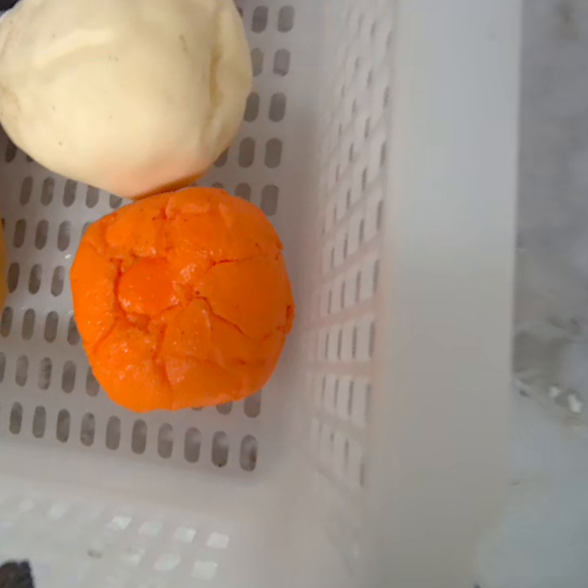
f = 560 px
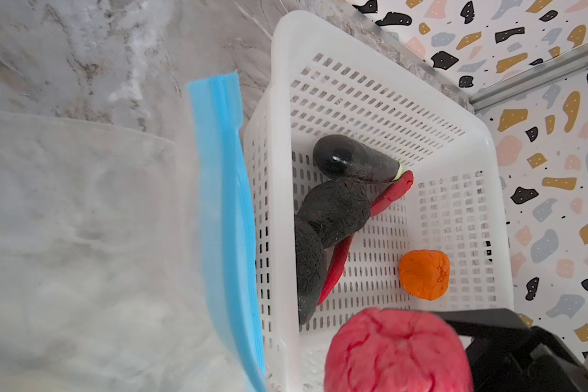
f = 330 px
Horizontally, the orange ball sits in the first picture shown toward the left.
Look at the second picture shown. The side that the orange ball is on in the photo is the right.
